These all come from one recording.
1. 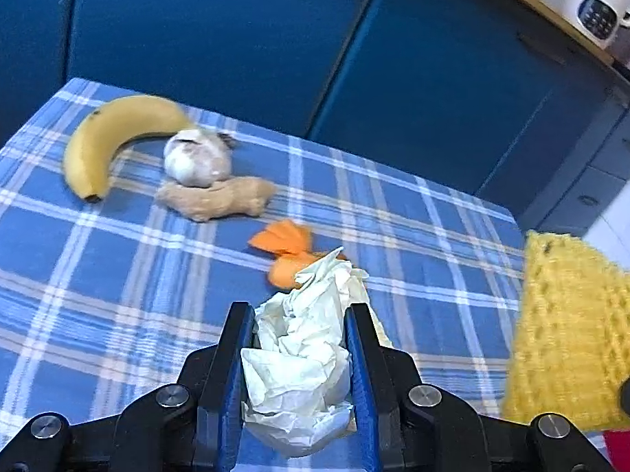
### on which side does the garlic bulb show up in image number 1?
left

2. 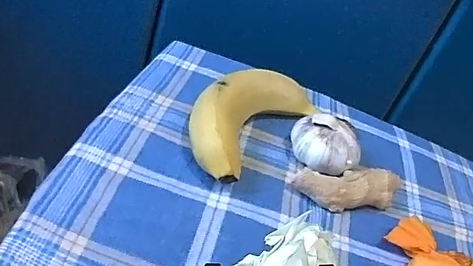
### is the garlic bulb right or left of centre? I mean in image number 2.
right

